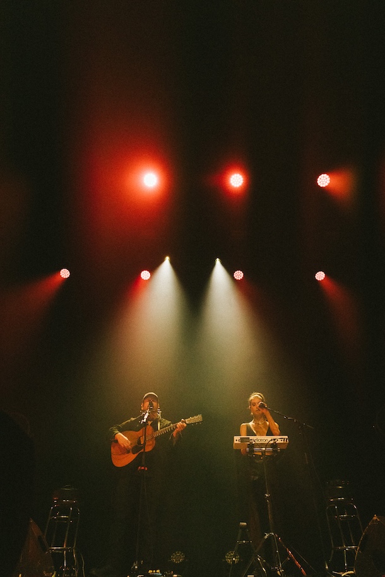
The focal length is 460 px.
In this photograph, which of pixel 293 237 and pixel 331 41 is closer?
pixel 331 41

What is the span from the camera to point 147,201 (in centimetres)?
639

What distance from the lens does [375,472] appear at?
6.37 meters

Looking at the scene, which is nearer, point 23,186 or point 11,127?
point 11,127

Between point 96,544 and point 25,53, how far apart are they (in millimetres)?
5884

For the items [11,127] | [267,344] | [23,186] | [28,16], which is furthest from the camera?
[267,344]

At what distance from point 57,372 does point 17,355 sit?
65cm

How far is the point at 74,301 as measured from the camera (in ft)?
24.1

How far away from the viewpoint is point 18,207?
6.13 meters

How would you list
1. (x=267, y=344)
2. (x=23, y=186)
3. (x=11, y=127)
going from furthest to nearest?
1. (x=267, y=344)
2. (x=23, y=186)
3. (x=11, y=127)

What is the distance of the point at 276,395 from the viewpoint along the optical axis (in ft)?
22.9

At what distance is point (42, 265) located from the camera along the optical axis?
716 centimetres

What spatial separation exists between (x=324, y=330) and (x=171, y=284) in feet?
8.41

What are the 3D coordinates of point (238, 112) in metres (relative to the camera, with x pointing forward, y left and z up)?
(4.90, -0.50, 1.89)

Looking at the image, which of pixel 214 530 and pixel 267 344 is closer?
pixel 214 530

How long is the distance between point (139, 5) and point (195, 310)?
183 inches

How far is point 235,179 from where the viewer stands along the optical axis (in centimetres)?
600

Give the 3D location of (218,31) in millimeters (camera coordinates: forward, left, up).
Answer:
(3836, -220, 2159)

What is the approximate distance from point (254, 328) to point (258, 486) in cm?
260

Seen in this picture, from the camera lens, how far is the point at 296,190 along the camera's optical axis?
6168 mm

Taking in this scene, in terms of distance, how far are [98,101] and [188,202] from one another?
6.76 ft

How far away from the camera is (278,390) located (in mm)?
6996

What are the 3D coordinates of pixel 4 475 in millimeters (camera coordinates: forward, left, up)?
(1149, 473, -471)
